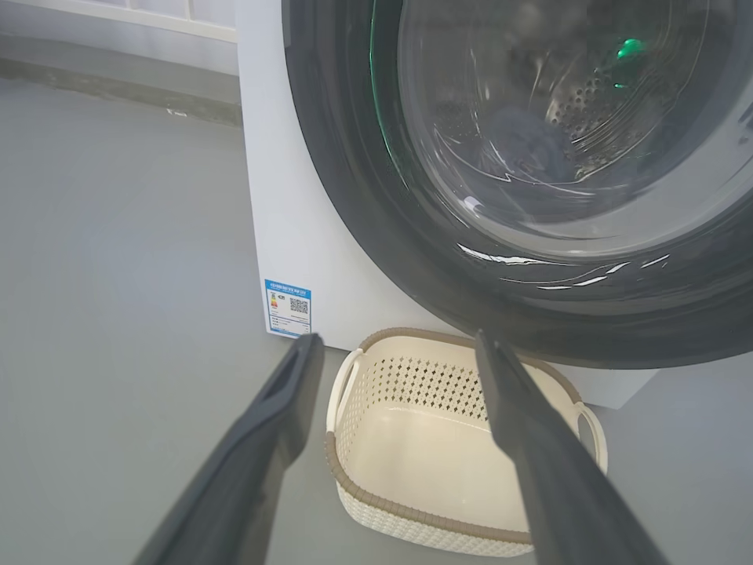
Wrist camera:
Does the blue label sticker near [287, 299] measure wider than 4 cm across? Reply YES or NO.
YES
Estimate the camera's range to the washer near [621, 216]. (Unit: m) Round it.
0.42
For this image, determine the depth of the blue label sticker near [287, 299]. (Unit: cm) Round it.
54
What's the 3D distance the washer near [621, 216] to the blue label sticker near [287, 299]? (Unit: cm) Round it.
43
